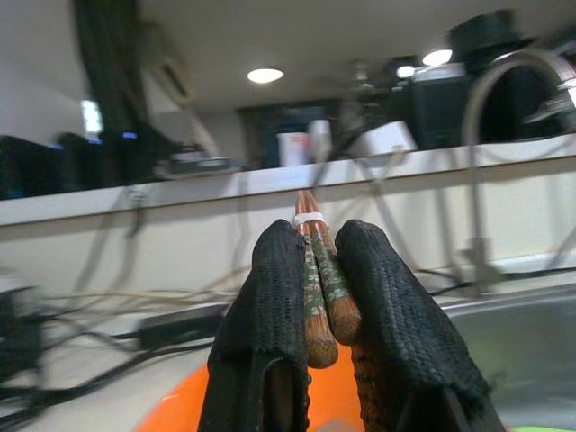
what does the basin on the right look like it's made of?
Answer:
It looks like metal, probably stainless steel.
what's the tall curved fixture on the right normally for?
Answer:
Running water into the sink
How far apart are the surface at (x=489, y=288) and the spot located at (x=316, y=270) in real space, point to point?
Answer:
Approximately 56 cm.
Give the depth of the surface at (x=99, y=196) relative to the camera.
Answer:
The depth is 55 cm.
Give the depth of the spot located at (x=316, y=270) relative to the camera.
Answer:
I'd say 9 cm.
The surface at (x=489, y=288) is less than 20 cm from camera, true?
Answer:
No.
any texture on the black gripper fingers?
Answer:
Yes, they have a fine ribbed or woven-looking texture.
